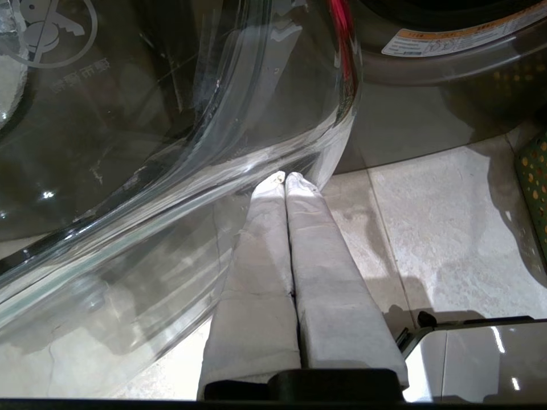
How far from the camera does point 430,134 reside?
726 mm

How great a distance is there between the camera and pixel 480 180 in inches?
32.74

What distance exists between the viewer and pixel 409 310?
732 millimetres

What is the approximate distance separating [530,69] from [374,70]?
269 mm

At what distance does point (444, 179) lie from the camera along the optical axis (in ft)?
2.72

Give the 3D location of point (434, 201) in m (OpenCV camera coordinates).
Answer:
(0.338, -0.007, 0.809)

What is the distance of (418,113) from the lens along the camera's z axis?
627mm

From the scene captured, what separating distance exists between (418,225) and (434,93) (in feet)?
1.00

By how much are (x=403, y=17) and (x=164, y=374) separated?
0.68 meters

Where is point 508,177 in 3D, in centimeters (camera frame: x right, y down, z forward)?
(51.0, -5.9, 84.3)

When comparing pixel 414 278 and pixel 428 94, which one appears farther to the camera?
pixel 414 278

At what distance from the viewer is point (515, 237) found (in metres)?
0.79

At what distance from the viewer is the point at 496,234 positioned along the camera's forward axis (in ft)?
2.60

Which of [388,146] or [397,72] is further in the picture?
[388,146]

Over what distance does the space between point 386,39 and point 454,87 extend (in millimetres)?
159

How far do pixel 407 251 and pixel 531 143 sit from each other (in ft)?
1.14

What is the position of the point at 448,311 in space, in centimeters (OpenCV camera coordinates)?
(33.5, 20.5, 73.5)

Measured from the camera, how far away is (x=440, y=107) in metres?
0.63

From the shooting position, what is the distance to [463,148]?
33.54 inches

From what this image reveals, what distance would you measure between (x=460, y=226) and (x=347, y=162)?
0.28 metres

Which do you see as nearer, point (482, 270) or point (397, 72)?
point (397, 72)
